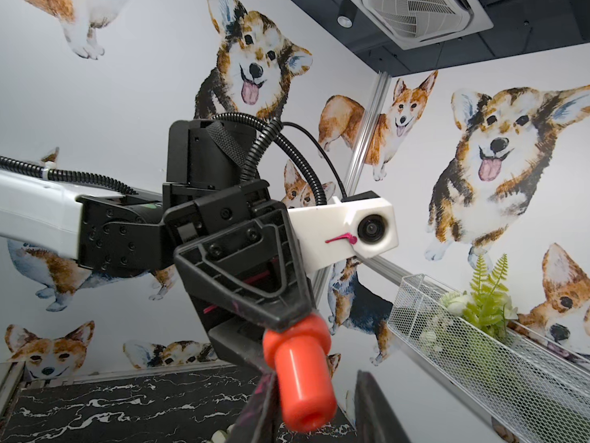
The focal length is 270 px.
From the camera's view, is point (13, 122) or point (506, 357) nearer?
point (506, 357)

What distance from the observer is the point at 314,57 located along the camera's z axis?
30.14 inches

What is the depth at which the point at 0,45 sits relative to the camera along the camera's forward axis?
52.2cm

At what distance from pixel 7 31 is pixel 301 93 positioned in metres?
0.572

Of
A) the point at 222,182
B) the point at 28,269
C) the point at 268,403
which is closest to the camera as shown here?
the point at 268,403

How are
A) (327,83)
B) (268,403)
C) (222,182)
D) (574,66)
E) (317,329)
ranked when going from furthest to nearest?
(327,83) > (574,66) > (222,182) > (317,329) > (268,403)

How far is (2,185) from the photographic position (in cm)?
24.6

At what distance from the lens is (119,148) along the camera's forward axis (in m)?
0.626

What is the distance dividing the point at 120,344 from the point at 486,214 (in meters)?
0.940

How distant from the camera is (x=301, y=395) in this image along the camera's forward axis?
0.087 meters

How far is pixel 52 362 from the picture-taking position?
0.672m

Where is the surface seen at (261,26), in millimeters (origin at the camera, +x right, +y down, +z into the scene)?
(-78, -444, 687)

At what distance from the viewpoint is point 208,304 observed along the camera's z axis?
0.163 metres

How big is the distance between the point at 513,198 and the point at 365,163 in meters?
0.453

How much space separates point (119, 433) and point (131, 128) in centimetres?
58.7

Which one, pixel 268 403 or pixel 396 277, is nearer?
pixel 268 403

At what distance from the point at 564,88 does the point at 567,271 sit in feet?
1.089

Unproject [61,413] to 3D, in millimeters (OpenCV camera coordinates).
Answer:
(-462, 359, 569)

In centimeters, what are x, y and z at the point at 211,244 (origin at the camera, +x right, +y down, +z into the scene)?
(-4.5, 1.2, 15.4)

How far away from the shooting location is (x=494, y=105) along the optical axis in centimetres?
58.9

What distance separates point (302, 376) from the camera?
9.1cm

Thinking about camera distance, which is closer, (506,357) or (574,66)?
(506,357)

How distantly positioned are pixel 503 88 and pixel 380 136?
0.345 meters
